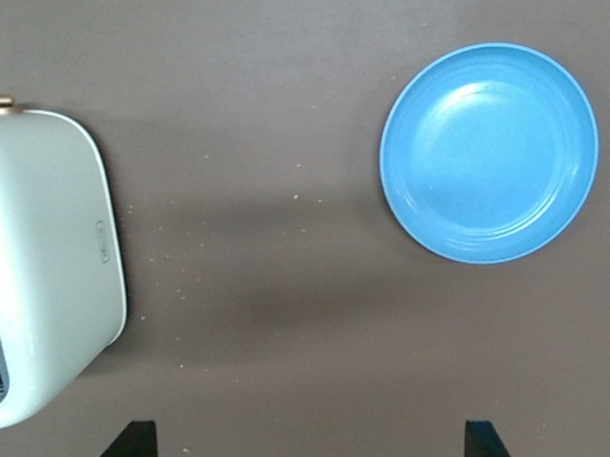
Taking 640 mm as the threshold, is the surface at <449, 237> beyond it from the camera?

no

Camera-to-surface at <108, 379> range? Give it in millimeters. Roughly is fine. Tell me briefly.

That's 556 mm.

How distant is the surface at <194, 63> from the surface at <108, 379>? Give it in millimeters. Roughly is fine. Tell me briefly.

The distance is about 333 mm.

